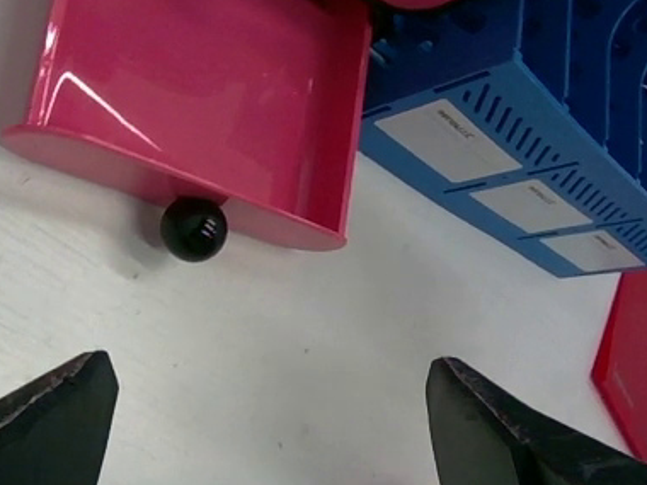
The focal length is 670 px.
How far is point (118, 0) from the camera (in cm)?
30.4
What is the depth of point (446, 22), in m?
0.361
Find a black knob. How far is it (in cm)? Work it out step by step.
Location: (193, 223)
Edge pixels: (160, 229), (227, 229)
Apparent span = 227 - 160 = 67 px
Actual span ≈ 2.9 cm
Depth = focal length × actual span / apparent span = 670 × 2.9 / 67 = 29.0 cm
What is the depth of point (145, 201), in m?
0.319
